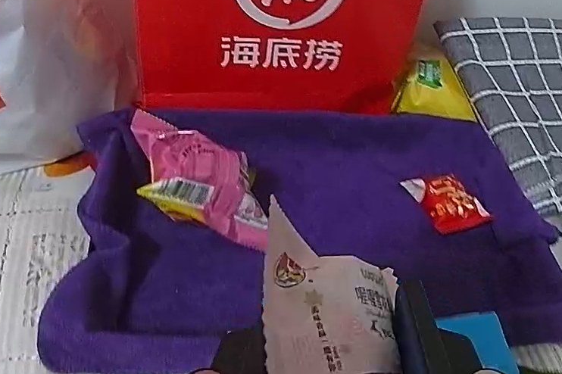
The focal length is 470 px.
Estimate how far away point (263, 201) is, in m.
0.358
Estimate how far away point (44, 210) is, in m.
0.306
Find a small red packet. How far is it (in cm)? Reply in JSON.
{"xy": [451, 207], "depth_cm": 36.6}
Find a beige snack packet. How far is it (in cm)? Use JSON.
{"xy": [334, 354], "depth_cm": 9.1}
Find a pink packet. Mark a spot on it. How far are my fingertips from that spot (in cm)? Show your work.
Where the fingertips would meet: pixel (343, 297), depth ≈ 13.1 cm
Pink packet: pixel (201, 180), depth ≈ 28.1 cm
Ahead = object depth - fingertip depth = 28.1 - 13.1 = 15.0 cm
Right of the fingertips ≈ -8.8 cm
Down from the fingertips ≈ -3.2 cm
Total distance = √(ahead² + right² + down²) = √(15.0² + (-8.8)² + (-3.2)²) = 17.7 cm
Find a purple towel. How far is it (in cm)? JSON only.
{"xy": [353, 195], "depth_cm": 38.0}
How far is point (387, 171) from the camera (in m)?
0.408
